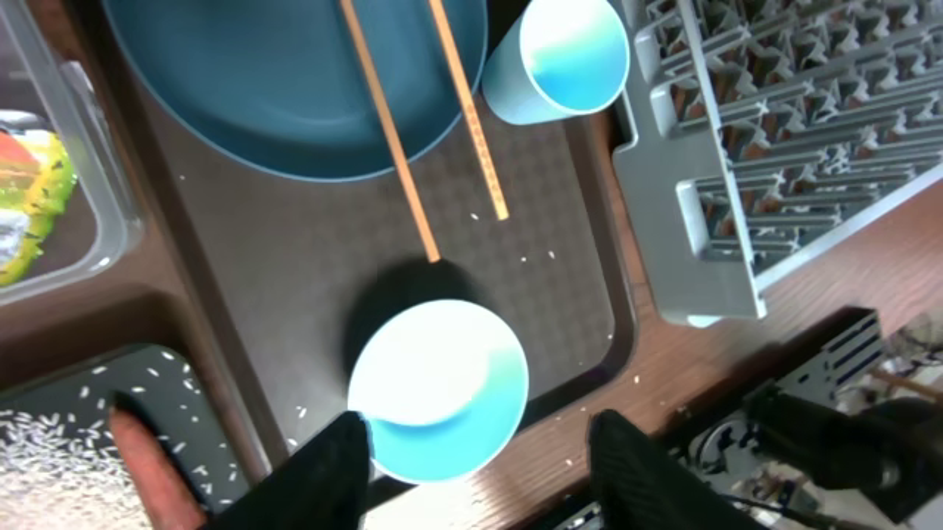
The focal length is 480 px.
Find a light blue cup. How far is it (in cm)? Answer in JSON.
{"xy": [557, 64], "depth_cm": 33.2}
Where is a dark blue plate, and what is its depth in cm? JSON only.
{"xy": [246, 65], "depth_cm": 29.0}
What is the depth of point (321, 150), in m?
0.304
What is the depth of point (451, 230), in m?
0.349
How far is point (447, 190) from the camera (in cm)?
34.6
